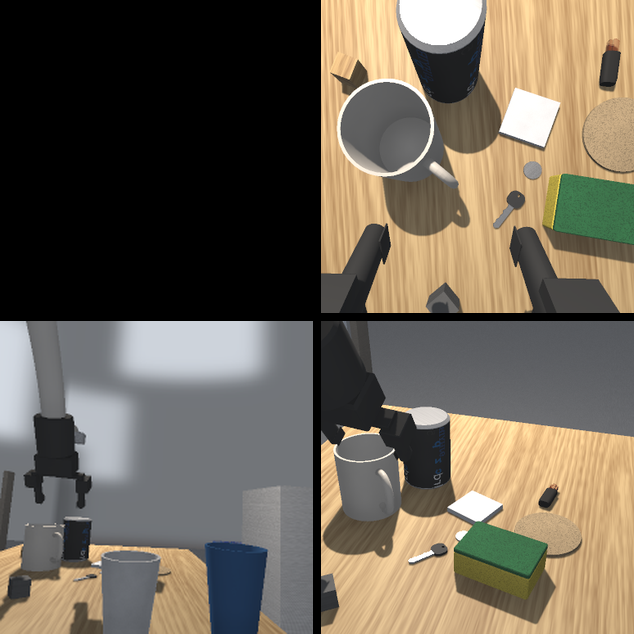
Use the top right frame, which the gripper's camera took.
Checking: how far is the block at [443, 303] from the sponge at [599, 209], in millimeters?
197 millimeters

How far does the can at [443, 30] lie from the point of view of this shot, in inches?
7.4 inches

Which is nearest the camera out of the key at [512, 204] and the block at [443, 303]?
the block

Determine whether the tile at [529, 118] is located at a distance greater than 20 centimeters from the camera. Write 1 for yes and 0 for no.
1

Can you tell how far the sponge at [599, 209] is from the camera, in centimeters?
24.6 centimeters

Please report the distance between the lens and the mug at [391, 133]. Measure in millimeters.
280 millimeters

